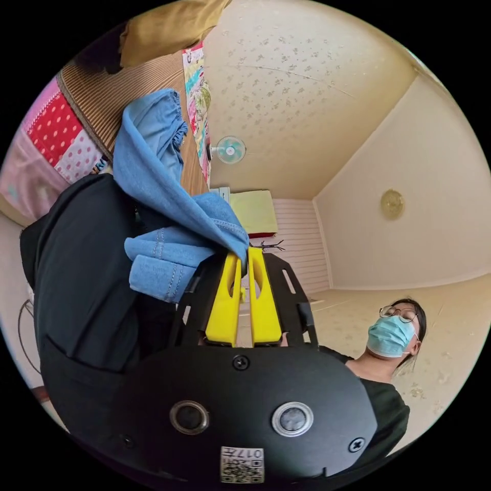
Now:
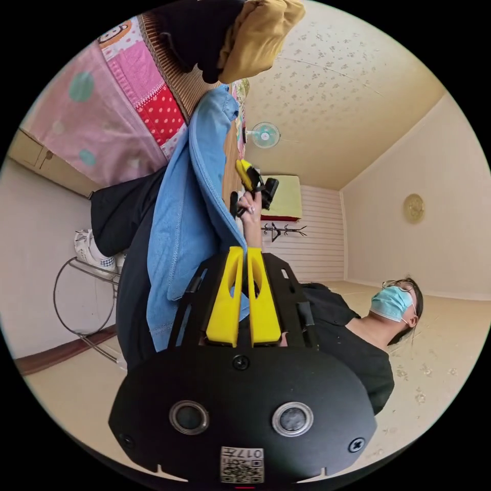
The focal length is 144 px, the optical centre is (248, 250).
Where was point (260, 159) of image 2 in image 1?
[228, 176]
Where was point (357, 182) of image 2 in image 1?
[329, 188]
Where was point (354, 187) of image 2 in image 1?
[327, 194]
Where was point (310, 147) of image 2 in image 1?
[278, 158]
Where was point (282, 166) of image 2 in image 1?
[251, 182]
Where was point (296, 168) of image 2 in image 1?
[267, 182]
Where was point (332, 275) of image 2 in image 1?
[318, 286]
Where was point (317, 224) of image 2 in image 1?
[294, 236]
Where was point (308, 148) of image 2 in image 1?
[276, 160]
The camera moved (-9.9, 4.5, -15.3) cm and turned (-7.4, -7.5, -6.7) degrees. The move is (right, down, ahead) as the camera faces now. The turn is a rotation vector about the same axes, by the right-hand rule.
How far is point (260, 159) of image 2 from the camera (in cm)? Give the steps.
Match in image 1: (228, 176)
Lens distortion: too large to triangulate
Depth by eye ≈ 243.6 cm
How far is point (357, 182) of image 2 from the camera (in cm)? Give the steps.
Match in image 1: (329, 188)
Lens distortion: too large to triangulate
Depth by eye ≈ 259.2 cm
